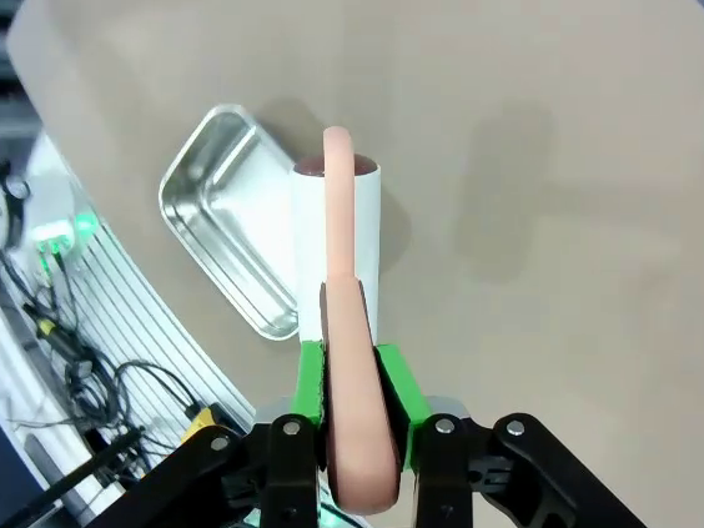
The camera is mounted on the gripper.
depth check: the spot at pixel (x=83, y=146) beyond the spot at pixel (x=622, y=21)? Yep.
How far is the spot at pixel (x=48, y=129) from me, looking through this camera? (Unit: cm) ~51.6 cm.
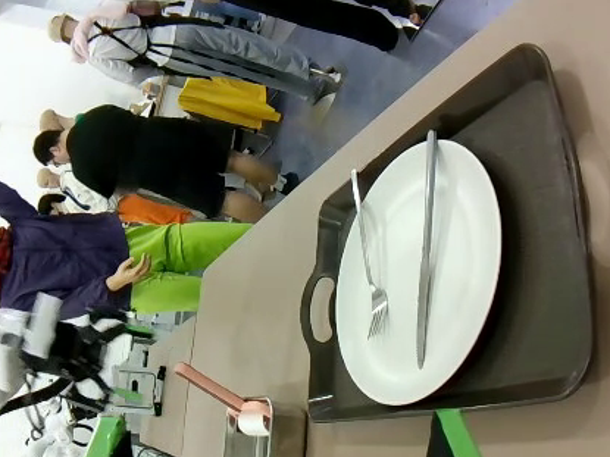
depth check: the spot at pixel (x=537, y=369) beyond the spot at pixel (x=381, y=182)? Nope.
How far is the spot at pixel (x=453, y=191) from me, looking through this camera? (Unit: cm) ~47.9 cm.
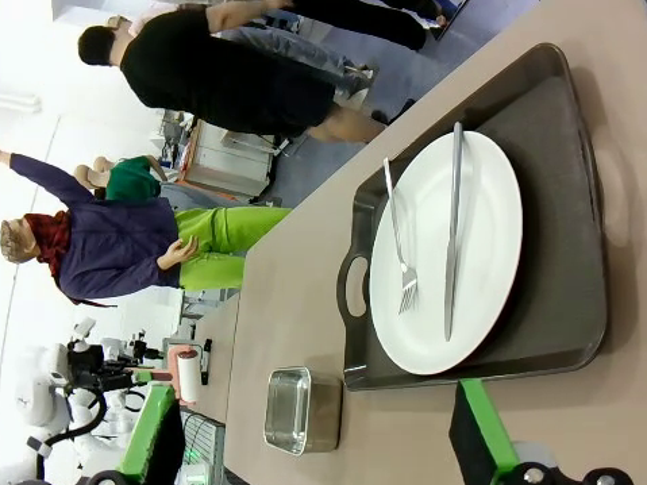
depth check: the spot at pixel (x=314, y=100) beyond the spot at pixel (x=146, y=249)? Nope.
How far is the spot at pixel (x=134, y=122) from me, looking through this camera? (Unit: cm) ~521.9 cm.
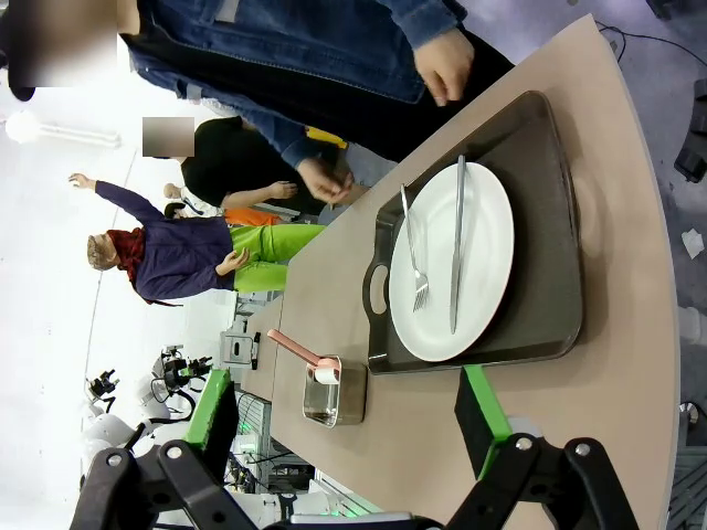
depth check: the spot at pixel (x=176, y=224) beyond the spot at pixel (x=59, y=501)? Nope.
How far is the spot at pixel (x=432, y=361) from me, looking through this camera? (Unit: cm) ~50.8 cm.
